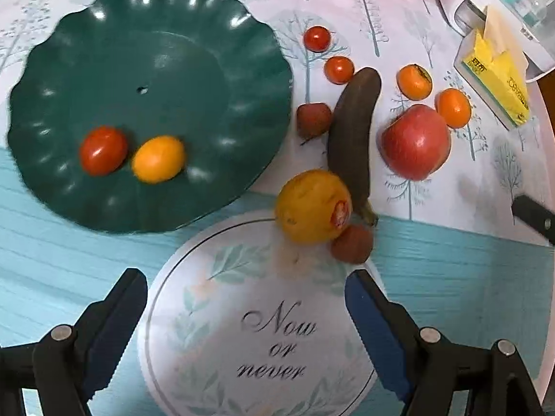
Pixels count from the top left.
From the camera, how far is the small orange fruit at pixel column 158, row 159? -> 18.8 centimetres
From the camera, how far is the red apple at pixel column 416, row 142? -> 20.0 centimetres
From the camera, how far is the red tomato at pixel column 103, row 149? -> 18.5 centimetres
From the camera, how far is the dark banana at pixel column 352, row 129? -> 21.9 centimetres
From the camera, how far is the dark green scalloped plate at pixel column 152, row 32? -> 23.9 centimetres
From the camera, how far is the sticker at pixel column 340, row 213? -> 18.1 centimetres
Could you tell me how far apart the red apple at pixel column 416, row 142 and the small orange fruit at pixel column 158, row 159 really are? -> 19.2 centimetres
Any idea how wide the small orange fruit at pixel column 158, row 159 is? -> 3.8 centimetres
